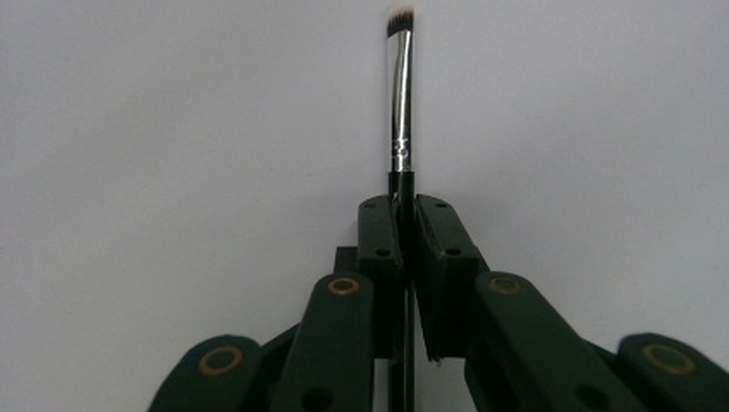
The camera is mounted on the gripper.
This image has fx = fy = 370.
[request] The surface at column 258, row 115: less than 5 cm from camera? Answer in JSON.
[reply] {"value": false}
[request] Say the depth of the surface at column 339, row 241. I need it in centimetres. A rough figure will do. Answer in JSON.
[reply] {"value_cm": 11}
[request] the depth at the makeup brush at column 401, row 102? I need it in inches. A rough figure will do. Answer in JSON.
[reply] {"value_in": 4}
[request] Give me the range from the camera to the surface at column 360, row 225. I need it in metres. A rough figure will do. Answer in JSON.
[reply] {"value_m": 0.08}
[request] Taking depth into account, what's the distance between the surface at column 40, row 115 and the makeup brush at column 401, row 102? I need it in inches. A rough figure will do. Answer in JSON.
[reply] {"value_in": 4}
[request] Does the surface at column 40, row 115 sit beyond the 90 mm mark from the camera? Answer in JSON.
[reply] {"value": true}
